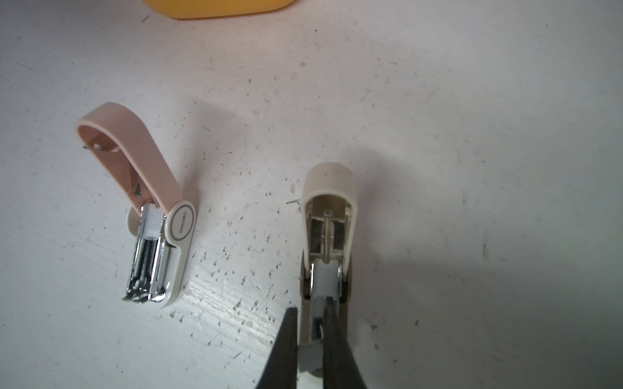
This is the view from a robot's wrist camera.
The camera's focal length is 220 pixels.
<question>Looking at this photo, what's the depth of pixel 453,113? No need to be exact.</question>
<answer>152 millimeters</answer>
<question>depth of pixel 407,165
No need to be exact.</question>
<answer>148 millimeters</answer>
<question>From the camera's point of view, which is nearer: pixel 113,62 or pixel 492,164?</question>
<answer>Pixel 492,164</answer>
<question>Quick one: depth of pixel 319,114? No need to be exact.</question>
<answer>157 millimeters</answer>
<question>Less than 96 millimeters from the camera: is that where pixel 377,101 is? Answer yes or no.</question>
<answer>No</answer>
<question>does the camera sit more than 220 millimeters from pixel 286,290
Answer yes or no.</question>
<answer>No</answer>
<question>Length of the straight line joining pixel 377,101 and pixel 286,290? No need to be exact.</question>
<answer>134 millimeters</answer>
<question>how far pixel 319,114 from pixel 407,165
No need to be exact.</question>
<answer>68 millimeters</answer>
